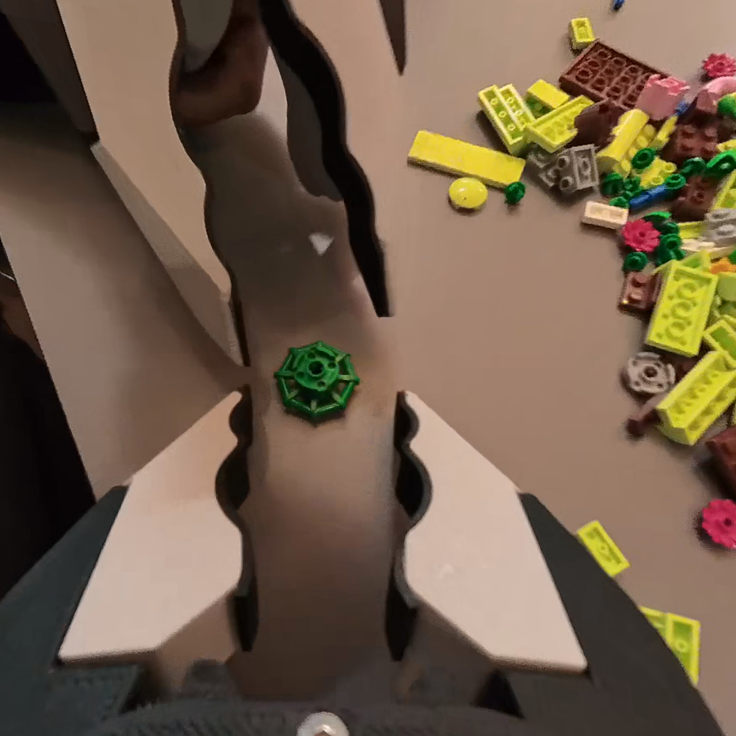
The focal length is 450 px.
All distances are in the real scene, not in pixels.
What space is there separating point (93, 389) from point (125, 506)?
3.83 inches

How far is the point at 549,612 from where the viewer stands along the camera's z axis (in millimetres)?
66

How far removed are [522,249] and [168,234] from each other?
0.140m

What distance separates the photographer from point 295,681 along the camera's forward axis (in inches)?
4.78

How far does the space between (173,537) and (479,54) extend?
26.4cm

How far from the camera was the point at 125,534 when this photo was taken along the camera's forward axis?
0.073 metres

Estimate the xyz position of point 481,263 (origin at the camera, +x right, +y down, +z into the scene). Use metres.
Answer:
(0.044, -0.039, 0.195)

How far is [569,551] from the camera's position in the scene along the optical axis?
0.078m

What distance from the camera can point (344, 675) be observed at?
12.3 cm

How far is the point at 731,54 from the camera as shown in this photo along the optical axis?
0.258 metres

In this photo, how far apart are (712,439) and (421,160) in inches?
6.07

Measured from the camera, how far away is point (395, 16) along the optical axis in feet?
0.447

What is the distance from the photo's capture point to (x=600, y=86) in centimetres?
23.5

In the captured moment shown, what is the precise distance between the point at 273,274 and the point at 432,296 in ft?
0.211

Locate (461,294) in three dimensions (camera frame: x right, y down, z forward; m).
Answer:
(0.035, -0.026, 0.187)

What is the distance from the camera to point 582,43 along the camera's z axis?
248 millimetres

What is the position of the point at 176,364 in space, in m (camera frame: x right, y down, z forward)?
(-0.074, 0.000, 0.165)
